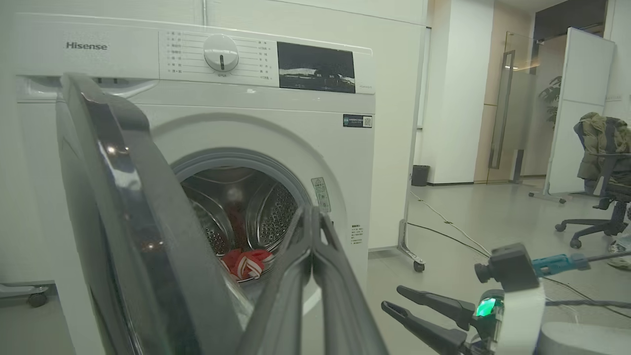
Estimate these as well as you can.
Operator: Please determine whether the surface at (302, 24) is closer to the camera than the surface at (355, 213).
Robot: No.
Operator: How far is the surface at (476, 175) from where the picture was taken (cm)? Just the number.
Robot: 343.7
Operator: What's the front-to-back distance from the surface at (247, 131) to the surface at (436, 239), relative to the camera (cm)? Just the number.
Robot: 124.6
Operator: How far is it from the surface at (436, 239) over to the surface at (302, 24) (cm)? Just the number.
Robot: 150.3
